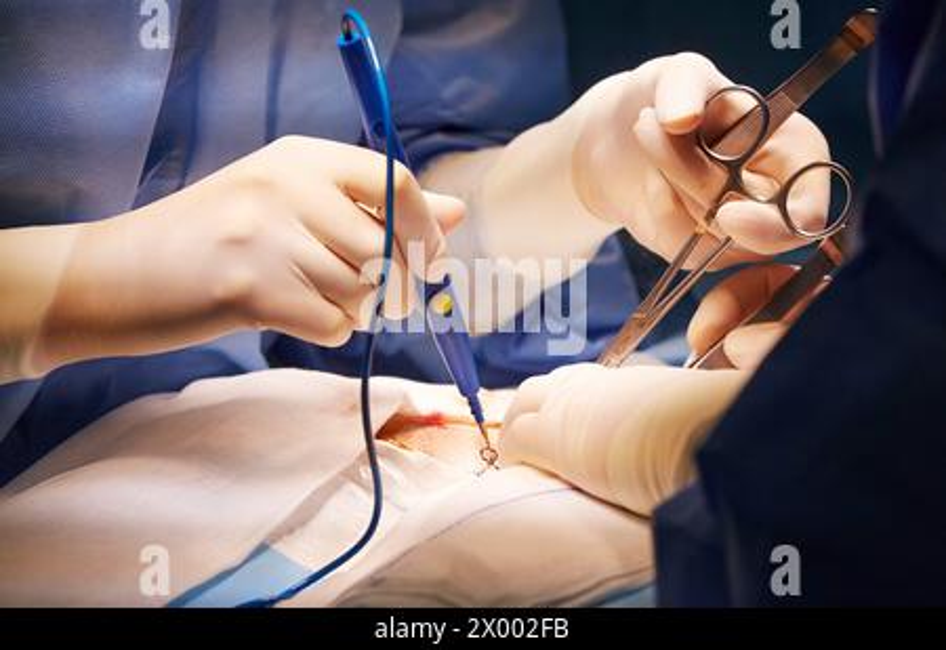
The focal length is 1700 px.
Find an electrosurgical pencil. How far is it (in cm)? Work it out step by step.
Pixel: (432, 293)
Opposite edges: (347, 15), (490, 465)
Size in pixels = sqrt((490 - 347)**2 + (465 - 15)**2) = 472 px
Actual size ~ 17.0 cm
Depth = focal length * actual size / size in pixels = 1700 * 17.0 / 472 = 61.2 cm
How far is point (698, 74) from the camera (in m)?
0.645
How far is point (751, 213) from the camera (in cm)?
62.7
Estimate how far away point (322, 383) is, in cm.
68.6
